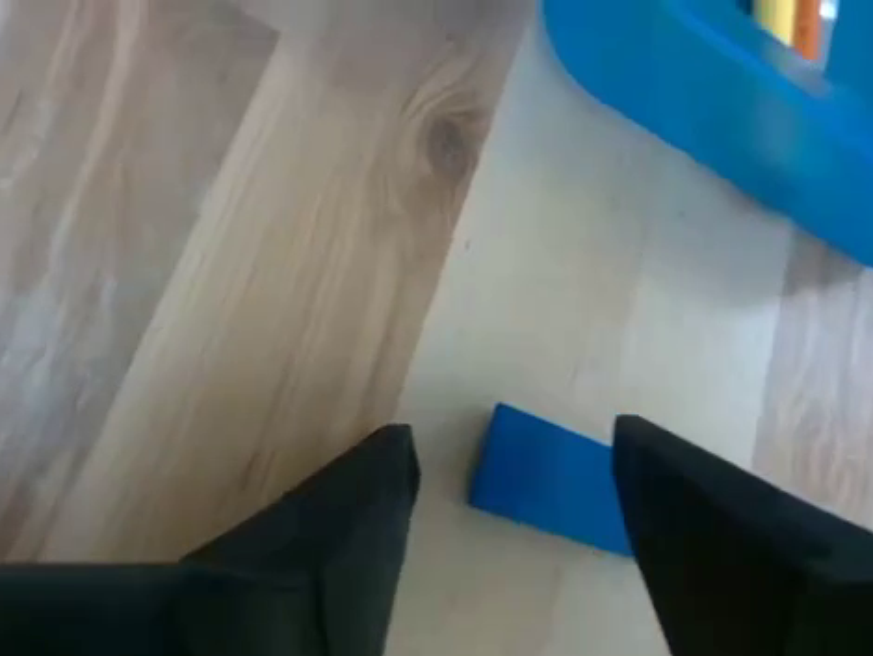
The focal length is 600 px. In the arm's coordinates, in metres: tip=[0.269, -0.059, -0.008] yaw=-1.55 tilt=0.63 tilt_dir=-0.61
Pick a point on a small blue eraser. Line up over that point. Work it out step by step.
Small blue eraser: at (543, 484)
Spot straight below the gripper: (493, 444)
Offset right in the picture ≈ 0.011 m
Offset up in the picture ≈ -0.008 m
Picture right, in the arm's axes = (cos(yaw), sin(yaw)) = (cos(-1.55), sin(-1.55)) = (0.021, -1.000)
Picture up, in the arm's axes = (-sin(yaw), cos(yaw)) = (1.000, 0.021)
Move = offset right * picture right + offset up * picture up = 0.011 * (0.021, -1.000) + (-0.008) * (1.000, 0.021) = (-0.008, -0.011) m
Target = tip + move = (0.269, -0.059) + (-0.008, -0.011) = (0.261, -0.070) m
Length of the move = sqrt((-0.008)^2 + (-0.011)^2) = 0.014 m
Lined up before the move (within 0.02 m)? 0.014 < 0.02, so yes
